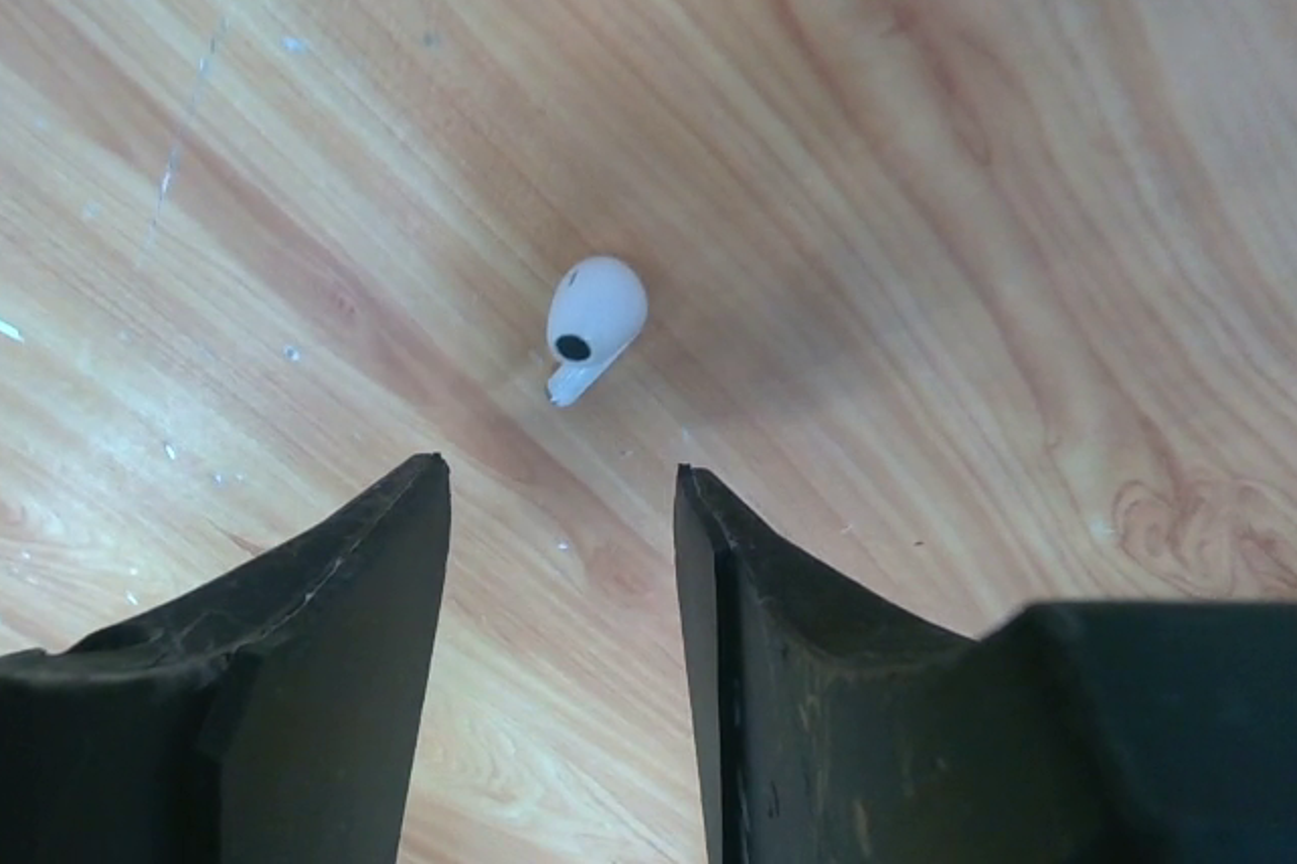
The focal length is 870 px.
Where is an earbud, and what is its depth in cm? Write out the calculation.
Location: (597, 312)
Opposite edges: (554, 298), (616, 360)
Size in pixels = √((616 - 554)² + (360 - 298)²) = 88 px
Actual size ≈ 1.4 cm
Depth = focal length · actual size / size in pixels = 870 · 1.4 / 88 = 13.8 cm
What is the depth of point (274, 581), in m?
0.090
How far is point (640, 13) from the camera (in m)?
0.119
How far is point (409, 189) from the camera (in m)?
0.137
